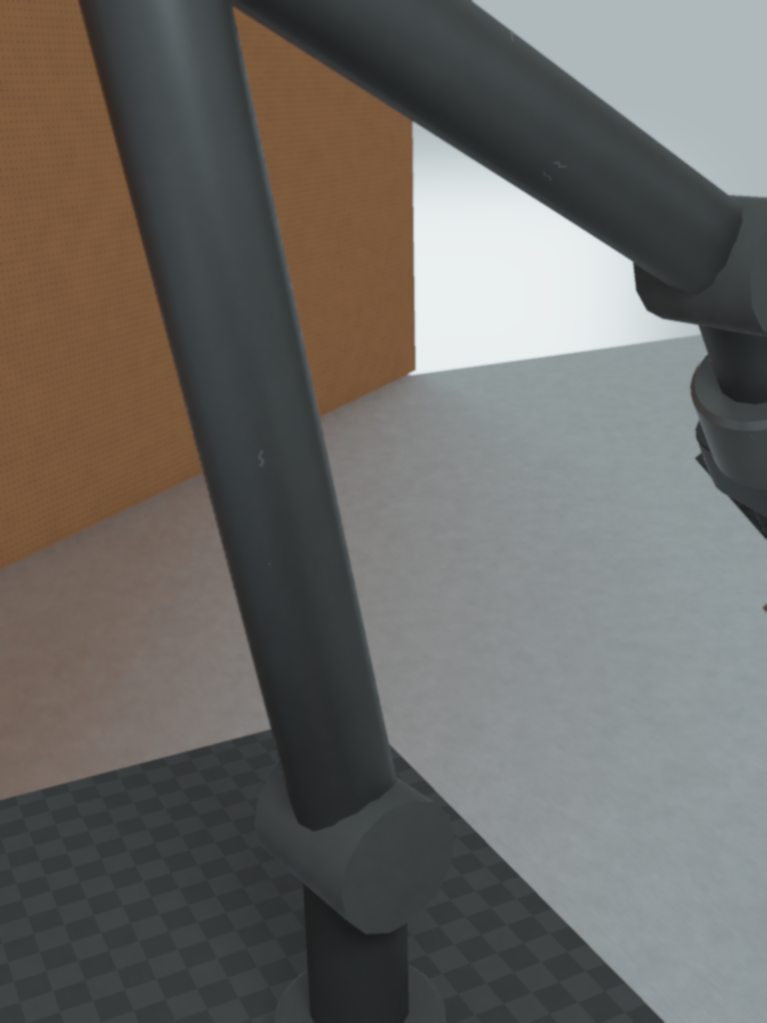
<question>Length of the straight line joining the surface at [398, 748] and the surface at [63, 459]?</question>
<answer>1.53 metres</answer>
<question>Length of the straight line joining the surface at [729, 432] and the surface at [735, 628]?</question>
<answer>2.28 metres</answer>
<question>Length of the straight line joining the surface at [682, 580] and the surface at [392, 1016]?</question>
<answer>2.60 metres</answer>
<question>Where along the depth axis is the surface at [682, 580], counting from the camera?</question>
<answer>3.02 metres</answer>
